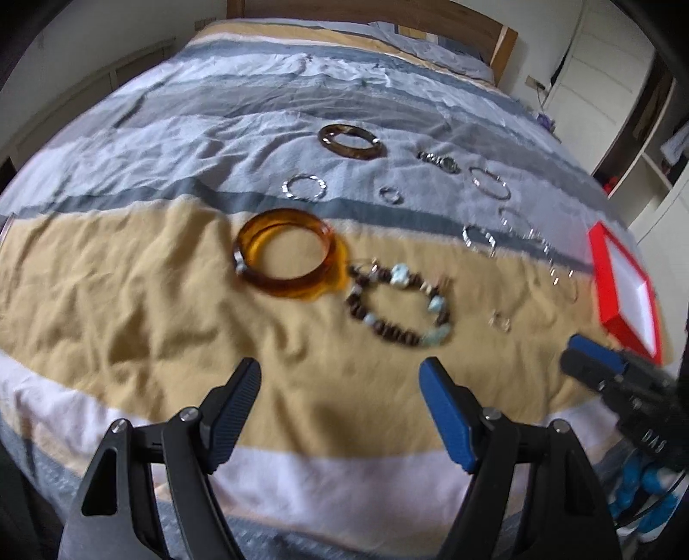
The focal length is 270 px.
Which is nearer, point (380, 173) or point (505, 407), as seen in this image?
point (505, 407)

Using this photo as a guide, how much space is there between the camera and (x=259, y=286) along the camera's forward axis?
0.551 feet

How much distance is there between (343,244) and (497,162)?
0.342m

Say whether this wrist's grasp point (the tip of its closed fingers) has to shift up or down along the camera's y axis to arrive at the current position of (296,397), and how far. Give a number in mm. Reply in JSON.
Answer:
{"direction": "down", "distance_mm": 24}

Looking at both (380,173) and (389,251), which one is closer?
(389,251)

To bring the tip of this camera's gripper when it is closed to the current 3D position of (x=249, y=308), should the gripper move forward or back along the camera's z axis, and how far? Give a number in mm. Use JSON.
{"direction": "forward", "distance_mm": 26}

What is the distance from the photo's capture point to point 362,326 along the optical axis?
16.2 centimetres

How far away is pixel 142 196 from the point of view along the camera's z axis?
0.189 meters

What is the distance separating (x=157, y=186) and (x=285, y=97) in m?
0.270

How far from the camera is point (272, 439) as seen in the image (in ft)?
0.400

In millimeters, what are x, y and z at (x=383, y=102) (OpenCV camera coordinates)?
(75, -336, 384)

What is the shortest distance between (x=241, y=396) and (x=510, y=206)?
357 mm

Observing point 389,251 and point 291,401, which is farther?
point 389,251

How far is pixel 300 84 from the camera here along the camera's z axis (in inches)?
15.27

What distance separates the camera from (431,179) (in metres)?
0.270

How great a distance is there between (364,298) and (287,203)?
0.351 ft

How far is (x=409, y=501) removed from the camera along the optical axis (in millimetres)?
109

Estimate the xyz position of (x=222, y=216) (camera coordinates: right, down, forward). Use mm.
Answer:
(-96, -59, 193)

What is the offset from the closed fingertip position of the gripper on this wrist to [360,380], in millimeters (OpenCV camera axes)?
(11, 17, 14)

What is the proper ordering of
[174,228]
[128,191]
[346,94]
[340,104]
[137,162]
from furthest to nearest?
[346,94]
[340,104]
[137,162]
[128,191]
[174,228]

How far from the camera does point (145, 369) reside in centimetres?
13.2

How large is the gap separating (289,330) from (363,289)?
5.8 centimetres

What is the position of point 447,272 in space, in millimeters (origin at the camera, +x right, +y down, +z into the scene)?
(85, -14, 199)

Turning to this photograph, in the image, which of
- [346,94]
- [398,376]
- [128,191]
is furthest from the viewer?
[346,94]

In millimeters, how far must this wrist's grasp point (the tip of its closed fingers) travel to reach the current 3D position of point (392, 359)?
36

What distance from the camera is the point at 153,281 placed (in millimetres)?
150

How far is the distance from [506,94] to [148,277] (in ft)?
7.307
